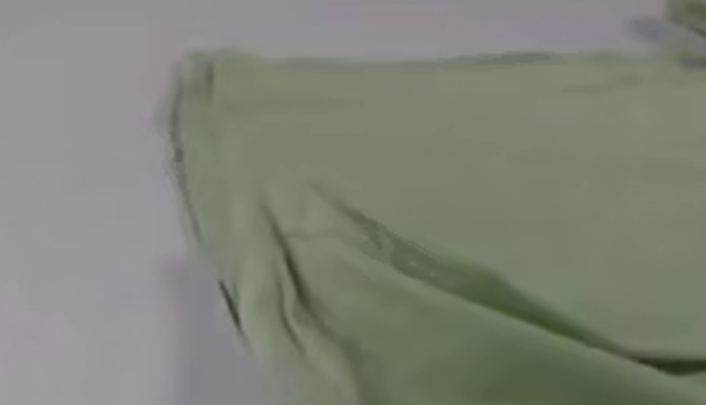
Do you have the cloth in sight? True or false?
true
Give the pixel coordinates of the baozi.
not found
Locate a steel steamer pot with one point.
not in this picture
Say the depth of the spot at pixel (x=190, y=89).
0.418 meters
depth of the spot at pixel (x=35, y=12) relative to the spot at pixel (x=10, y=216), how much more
0.181 meters
